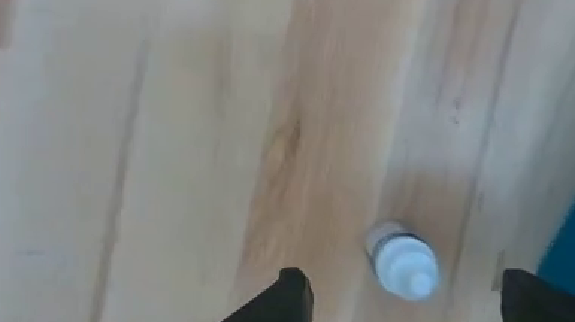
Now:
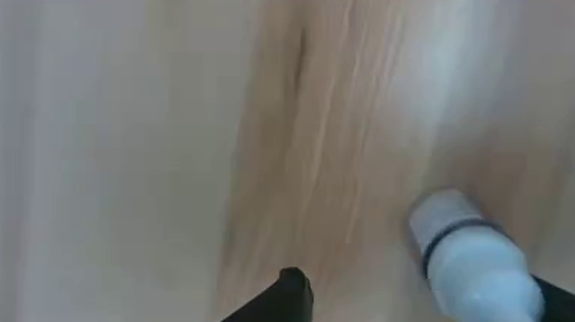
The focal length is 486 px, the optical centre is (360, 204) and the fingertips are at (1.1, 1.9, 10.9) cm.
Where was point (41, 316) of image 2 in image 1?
[121, 302]
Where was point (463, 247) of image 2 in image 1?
[405, 259]
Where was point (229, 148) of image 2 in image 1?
[248, 191]
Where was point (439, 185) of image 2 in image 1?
[386, 217]
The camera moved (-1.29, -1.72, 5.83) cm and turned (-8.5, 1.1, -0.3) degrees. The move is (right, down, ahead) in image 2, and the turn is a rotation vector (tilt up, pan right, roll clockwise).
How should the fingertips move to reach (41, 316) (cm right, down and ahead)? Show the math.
Same point in image 1: (121, 302)
Lens distortion: small
With the camera's turn undone = (121, 302) rotated by (8.5, -1.1, 0.3) degrees = (114, 228)
Shift in y = 228 - 316 = -88 px
Pixels from centre = 228 - 204 = 24 px
Depth = (focal length * move down - pixels from centre * move ahead) / shift = (486 * (-1.72) - 24 * 5.83) / (-88) = (-835.92 - 139.92) / (-88) = -975.84 / (-88) = 11.1 cm
Right of the camera = (x - centre x) * depth / focal length = (41 - 360) * 11.1 / 486 = -7.3 cm
Down from the camera = (y - centre y) * depth / focal length = (316 - 204) * 11.1 / 486 = 2.6 cm
Offset = (right, down, depth) - fingertips = (-7.3, 2.6, 11.1) - (1.1, 1.9, 10.9) = (-8.4, 0.7, 0.2) cm
Would the fingertips close on that exact spot? no
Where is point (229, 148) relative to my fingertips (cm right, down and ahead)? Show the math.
Same point in image 1: (248, 191)
Lens distortion: small
With the camera's turn undone = (248, 191) rotated by (8.5, -1.1, 0.3) degrees = (237, 117)
Shift in y = 117 - 148 = -31 px
Pixels from centre = 117 - 204 = -87 px
Depth = (focal length * move down - pixels from centre * move ahead) / shift = (486 * (-1.72) - (-87) * 5.83) / (-31) = (-835.92 - (-507.21)) / (-31) = -328.71 / (-31) = 10.6 cm
Right of the camera = (x - centre x) * depth / focal length = (229 - 360) * 10.6 / 486 = -2.9 cm
Down from the camera = (y - centre y) * depth / focal length = (148 - 204) * 10.6 / 486 = -1.2 cm
Offset = (right, down, depth) - fingertips = (-2.9, -1.2, 10.6) - (1.1, 1.9, 10.9) = (-4.0, -3.1, -0.3) cm
Would the fingertips close on that exact spot? no
